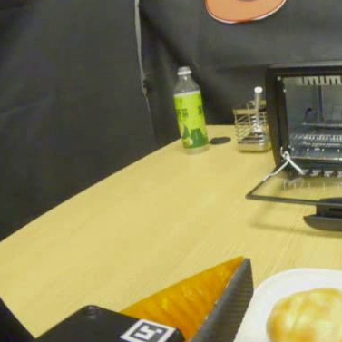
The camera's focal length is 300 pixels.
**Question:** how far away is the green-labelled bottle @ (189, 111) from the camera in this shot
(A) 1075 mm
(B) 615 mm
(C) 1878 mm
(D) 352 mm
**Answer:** (B) 615 mm

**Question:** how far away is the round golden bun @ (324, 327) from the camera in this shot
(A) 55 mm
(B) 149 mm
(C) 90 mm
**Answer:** (B) 149 mm

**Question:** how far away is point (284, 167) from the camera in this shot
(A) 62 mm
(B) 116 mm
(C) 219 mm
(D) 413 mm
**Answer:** (D) 413 mm

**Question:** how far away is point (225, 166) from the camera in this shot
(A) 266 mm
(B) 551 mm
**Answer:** (B) 551 mm

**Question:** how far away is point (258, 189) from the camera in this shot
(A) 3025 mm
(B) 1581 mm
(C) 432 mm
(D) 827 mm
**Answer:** (C) 432 mm

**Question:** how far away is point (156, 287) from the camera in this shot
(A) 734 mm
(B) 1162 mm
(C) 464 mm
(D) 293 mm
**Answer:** (D) 293 mm

